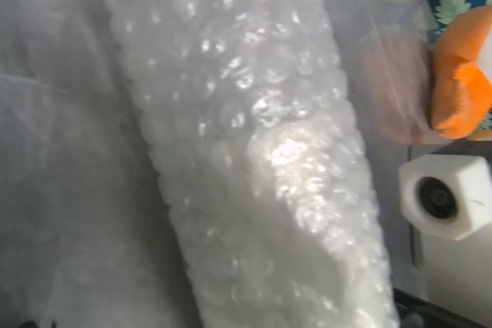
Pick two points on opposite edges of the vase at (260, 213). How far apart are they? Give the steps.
Real size ≈ 6.6 cm
Edges: (176, 237), (372, 182)
Size in pixels = sqrt((372 - 176)^2 + (237 - 182)^2) = 204 px
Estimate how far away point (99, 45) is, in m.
0.123
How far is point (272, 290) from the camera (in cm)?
11.0
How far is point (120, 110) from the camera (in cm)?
12.6
